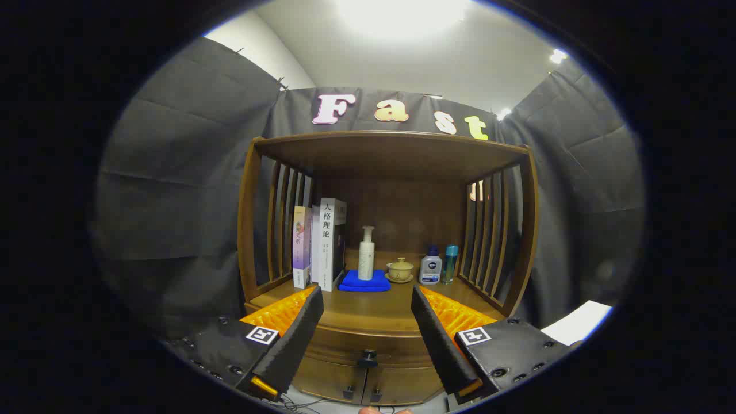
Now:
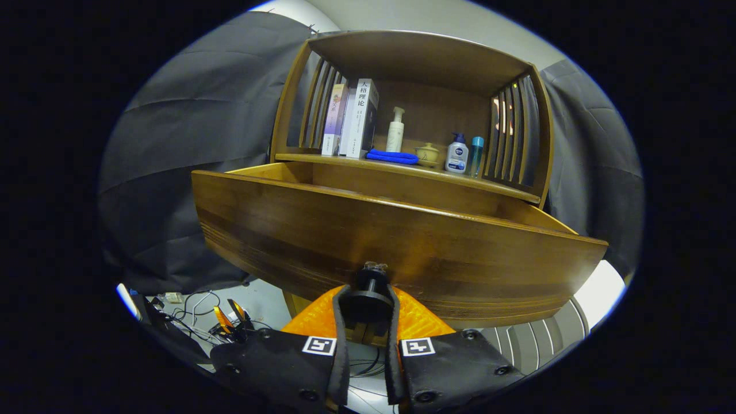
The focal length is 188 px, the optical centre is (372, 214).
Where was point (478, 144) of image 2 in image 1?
[452, 253]
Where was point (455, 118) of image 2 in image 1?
[429, 216]
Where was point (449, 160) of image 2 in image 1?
[423, 274]
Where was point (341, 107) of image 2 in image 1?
[306, 237]
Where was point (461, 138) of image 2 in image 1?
[434, 251]
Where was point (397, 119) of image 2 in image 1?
[366, 239]
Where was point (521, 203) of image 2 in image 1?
hidden
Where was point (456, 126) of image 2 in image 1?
[430, 224]
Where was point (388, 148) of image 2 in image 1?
[360, 273]
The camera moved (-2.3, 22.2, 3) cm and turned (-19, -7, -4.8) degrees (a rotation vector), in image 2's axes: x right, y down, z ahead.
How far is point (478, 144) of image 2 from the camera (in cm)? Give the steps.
Match in image 1: (452, 253)
Lens distortion: too large to triangulate
Estimated depth ≈ 45.5 cm
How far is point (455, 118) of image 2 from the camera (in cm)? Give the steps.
Match in image 1: (429, 216)
Lens distortion: too large to triangulate
Estimated depth ≈ 52.0 cm
